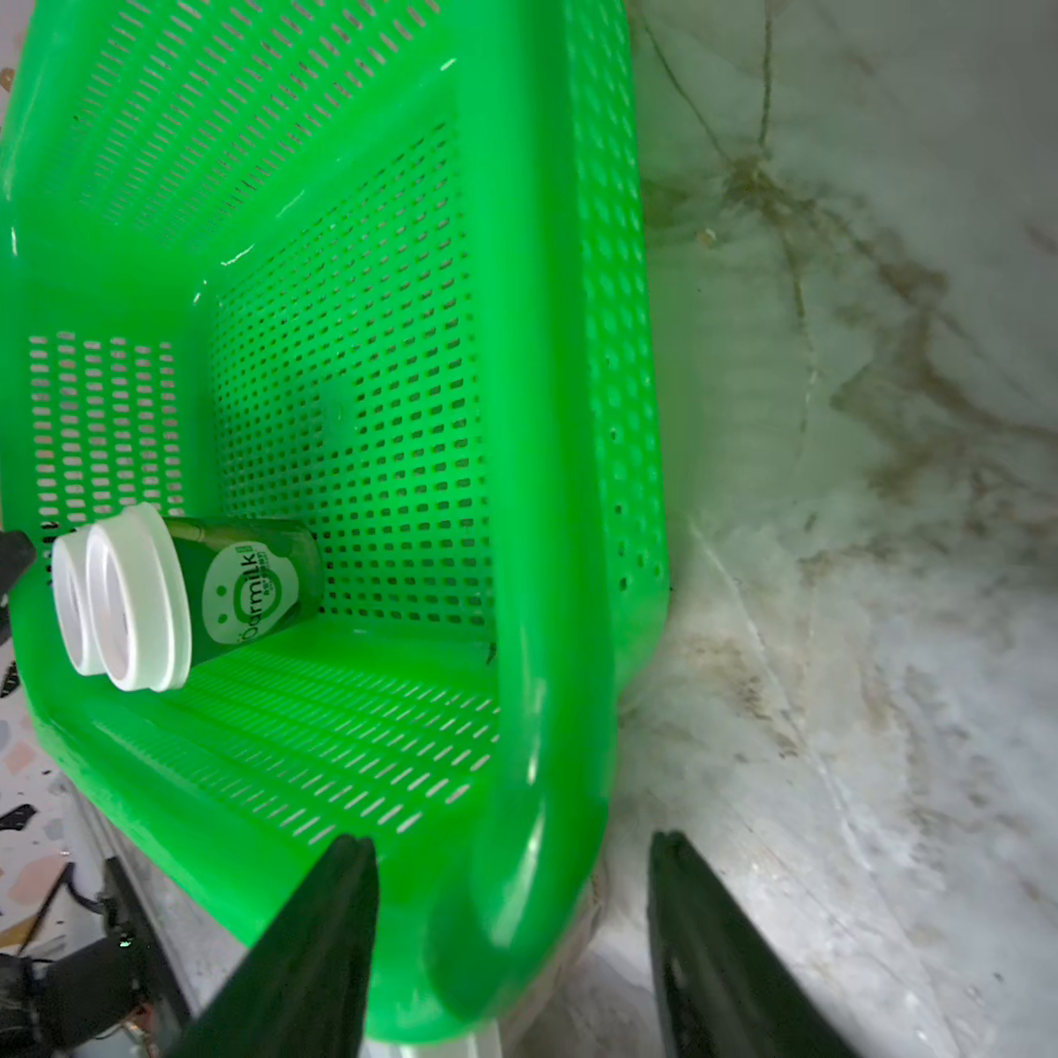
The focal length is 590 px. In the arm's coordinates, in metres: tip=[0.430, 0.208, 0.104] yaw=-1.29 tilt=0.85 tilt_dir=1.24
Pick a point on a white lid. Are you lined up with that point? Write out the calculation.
White lid: pixel (138, 600)
Where the gripper would land if lowered straight down: (514, 863)
Gap right in the picture ≈ -0.182 m
Gap up in the picture ≈ 0.022 m
Picture right, in the arm's axes = (cos(yaw), sin(yaw)) = (cos(-1.29), sin(-1.29)) = (0.277, -0.961)
Picture up, in the arm's axes = (-sin(yaw), cos(yaw)) = (0.961, 0.277)
Move = gap right × picture right + gap up × picture up = -0.182 × (0.277, -0.961) + 0.022 × (0.961, 0.277) = (-0.029, 0.181) m
Goal = tip + move = (0.430, 0.208) + (-0.029, 0.181) = (0.401, 0.389) m
Length of the move = √((-0.029)² + 0.181²) = 0.183 m
Lined up (within 0.02 m)? 0.183 ≥ 0.02, so no
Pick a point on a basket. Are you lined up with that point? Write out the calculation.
Basket: pixel (321, 284)
Where the gripper would land if lowered straight down: (514, 863)
Gap right in the picture ≈ -0.184 m
Gap up in the picture ≈ 0.149 m
Picture right, in the arm's axes = (cos(yaw), sin(yaw)) = (cos(-1.29), sin(-1.29)) = (0.277, -0.961)
Picture up, in the arm's axes = (-sin(yaw), cos(yaw)) = (0.961, 0.277)
Move = gap right × picture right + gap up × picture up = -0.184 × (0.277, -0.961) + 0.149 × (0.961, 0.277) = (0.092, 0.218) m
Goal = tip + move = (0.430, 0.208) + (0.092, 0.218) = (0.522, 0.426) m
Length of the move = √(0.092² + 0.218²) = 0.237 m
Lined up (within 0.02 m)? 0.237 ≥ 0.02, so no
